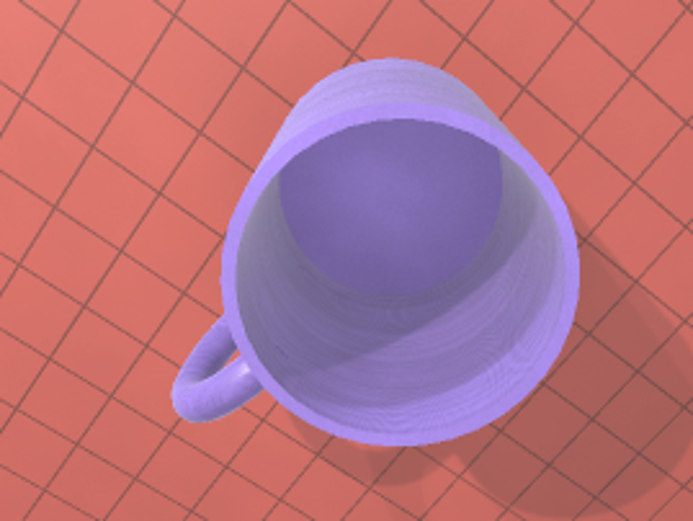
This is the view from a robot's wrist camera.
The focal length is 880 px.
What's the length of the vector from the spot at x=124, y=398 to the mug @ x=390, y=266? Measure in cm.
10.3
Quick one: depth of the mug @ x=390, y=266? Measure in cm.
28.6
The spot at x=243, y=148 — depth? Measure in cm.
28.1
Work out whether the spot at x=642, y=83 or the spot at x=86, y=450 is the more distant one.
spot at x=86, y=450
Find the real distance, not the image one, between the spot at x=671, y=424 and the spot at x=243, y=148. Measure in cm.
17.5
